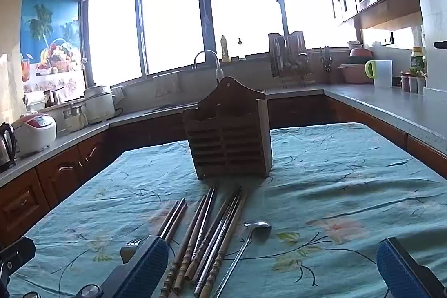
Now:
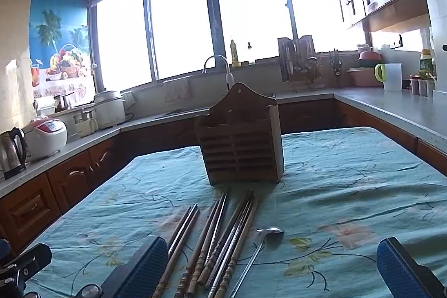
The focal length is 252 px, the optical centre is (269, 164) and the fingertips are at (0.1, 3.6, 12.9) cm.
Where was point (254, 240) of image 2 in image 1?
[241, 234]
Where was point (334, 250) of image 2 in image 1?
[323, 245]
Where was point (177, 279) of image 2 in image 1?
[164, 274]
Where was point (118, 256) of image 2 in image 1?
[105, 251]
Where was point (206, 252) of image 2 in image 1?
[193, 247]
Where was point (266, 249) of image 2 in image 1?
[253, 243]
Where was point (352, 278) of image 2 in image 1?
[342, 273]
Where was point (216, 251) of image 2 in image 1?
[203, 245]
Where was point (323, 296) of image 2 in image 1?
[312, 292]
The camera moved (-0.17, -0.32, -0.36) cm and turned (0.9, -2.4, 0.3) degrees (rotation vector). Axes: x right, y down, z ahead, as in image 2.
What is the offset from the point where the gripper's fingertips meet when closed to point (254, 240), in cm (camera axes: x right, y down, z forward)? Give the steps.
Same point in image 1: (241, 234)
Lens distortion: small
Corrected for the turn = (241, 234) rotated by (-0.9, 2.4, -0.3) degrees = (252, 238)
Disparity in x = 252 − 254 = -2 px, too small to triangulate
Depth ≈ 29.1 cm
Right of the camera ≈ -1.8 cm
Down from the camera ≈ 9.0 cm
Offset = (right, down, depth) − fingertips = (-1.8, 9.0, 29.1) − (0.1, 3.6, 12.9) = (-1.9, 5.4, 16.2) cm
Between the fingers? no
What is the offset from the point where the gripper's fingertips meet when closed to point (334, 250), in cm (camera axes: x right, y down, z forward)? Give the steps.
Same point in image 1: (323, 245)
Lens distortion: small
Corrected for the turn = (323, 245) rotated by (-0.9, 2.4, -0.3) degrees = (335, 250)
Disparity in x = 335 − 334 = 1 px, too small to triangulate
Depth ≈ 24.8 cm
Right of the camera ≈ 6.8 cm
Down from the camera ≈ 9.0 cm
Offset = (right, down, depth) − fingertips = (6.8, 9.0, 24.8) − (0.1, 3.6, 12.9) = (6.7, 5.4, 11.9) cm
Between the fingers? no
